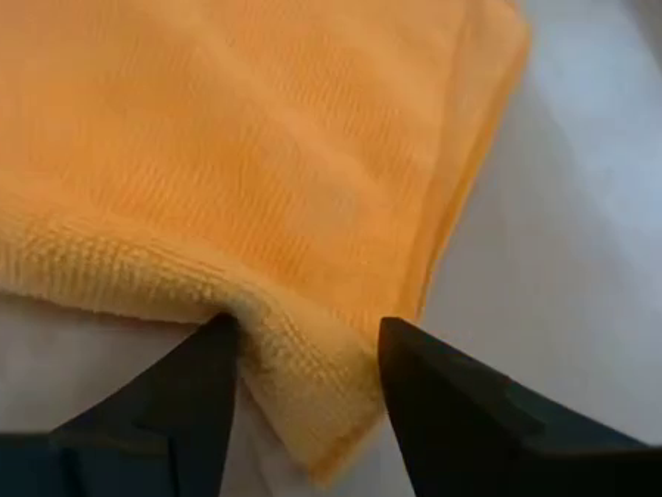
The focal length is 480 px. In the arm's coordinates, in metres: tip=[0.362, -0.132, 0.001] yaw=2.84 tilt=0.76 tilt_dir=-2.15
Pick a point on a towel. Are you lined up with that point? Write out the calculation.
Towel: at (151, 160)
Where the gripper would land if lowered straight down: (307, 348)
Offset right in the image ≈ -0.038 m
Offset up in the image ≈ 0.046 m
Image right, in the arm's axes = (cos(yaw), sin(yaw)) = (cos(2.84), sin(2.84)) = (-0.955, 0.297)
Image up, in the arm's axes = (-sin(yaw), cos(yaw)) = (-0.297, -0.955)
Move = offset right × image right + offset up × image up = -0.038 × (-0.955, 0.297) + 0.046 × (-0.297, -0.955) = (0.023, -0.055) m
Goal = tip + move = (0.362, -0.132) + (0.023, -0.055) = (0.385, -0.187) m
Distance to move = √(0.023² + (-0.055)²) = 0.060 m
Lined up (within 0.02 m)? 0.060 ≥ 0.02, so no
